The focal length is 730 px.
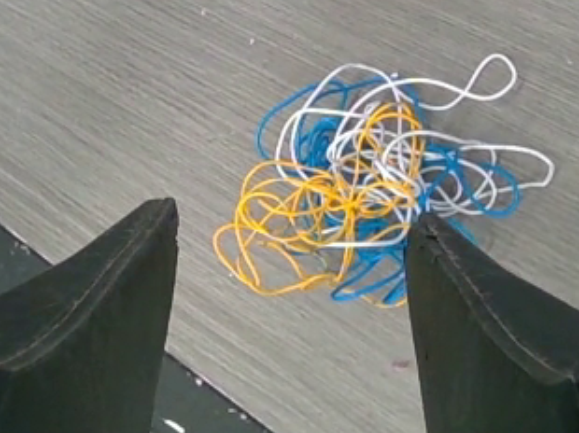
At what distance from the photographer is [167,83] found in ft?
1.329

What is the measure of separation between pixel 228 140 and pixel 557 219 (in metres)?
0.171

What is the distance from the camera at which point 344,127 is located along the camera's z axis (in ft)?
1.107

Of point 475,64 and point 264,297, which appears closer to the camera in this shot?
point 475,64

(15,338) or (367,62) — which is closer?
(15,338)

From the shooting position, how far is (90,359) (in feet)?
0.309

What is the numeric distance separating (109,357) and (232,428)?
313mm

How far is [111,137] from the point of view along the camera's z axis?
421 mm

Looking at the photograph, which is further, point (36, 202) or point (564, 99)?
point (36, 202)

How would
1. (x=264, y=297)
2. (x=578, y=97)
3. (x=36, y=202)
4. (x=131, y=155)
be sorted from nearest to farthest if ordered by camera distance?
(x=578, y=97), (x=264, y=297), (x=131, y=155), (x=36, y=202)

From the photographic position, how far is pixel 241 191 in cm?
39.0

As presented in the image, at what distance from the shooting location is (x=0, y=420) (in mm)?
67

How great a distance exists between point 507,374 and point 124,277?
5.6cm

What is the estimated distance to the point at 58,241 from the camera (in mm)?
439

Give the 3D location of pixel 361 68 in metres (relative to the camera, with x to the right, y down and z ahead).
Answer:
(0.034, -0.070, 0.337)

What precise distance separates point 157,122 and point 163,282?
28.0cm

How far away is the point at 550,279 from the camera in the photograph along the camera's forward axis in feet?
1.097

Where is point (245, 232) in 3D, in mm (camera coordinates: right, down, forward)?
(-23, 8, 391)

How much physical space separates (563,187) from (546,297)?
24.8cm

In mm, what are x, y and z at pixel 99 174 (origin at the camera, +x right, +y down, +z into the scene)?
(-110, -25, 426)

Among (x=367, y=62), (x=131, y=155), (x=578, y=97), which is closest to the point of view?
(x=578, y=97)

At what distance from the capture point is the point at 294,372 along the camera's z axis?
0.386 metres

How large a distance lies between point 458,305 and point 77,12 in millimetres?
381
